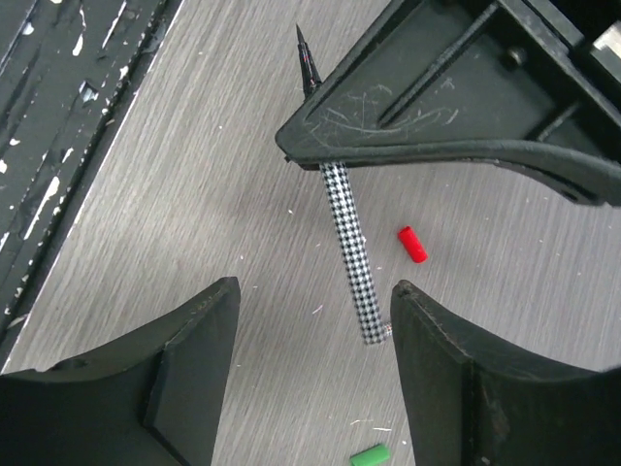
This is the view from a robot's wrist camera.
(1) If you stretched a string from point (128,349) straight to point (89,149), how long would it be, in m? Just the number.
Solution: 0.223
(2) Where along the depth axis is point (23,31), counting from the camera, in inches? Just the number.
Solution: 10.1
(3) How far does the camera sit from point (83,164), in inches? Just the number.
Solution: 10.5
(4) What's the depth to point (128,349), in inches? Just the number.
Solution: 3.4
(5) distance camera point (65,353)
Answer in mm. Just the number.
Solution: 259
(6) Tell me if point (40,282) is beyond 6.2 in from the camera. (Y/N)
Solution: Y
